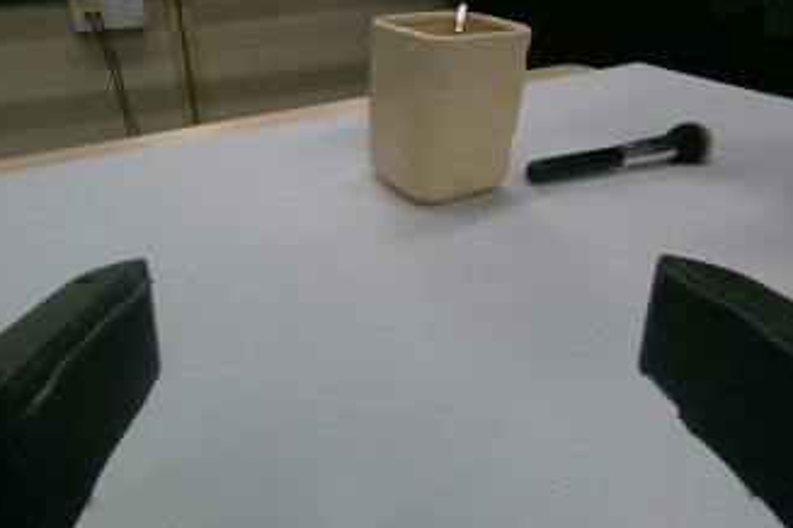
Grasp planning: width of the cup at [452, 105]? (in metres)
=> 0.097
I'd like the distance from the camera to the cup at [452, 105]. (in metres)
=> 0.311
What's the depth to the brush at [619, 151]? (in metres)
=> 0.394
